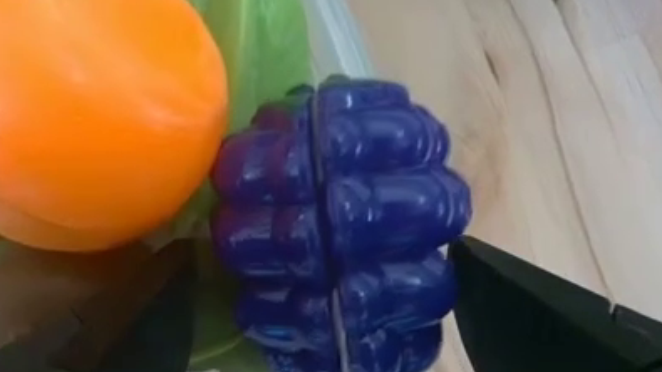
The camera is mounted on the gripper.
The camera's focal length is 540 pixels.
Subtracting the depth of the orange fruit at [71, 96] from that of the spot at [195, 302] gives 2.6 cm.
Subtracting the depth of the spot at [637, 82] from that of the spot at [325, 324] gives -12.5 cm.
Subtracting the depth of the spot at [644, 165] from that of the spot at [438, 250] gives -11.8 cm.
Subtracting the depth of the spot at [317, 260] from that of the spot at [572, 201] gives 11.7 cm.
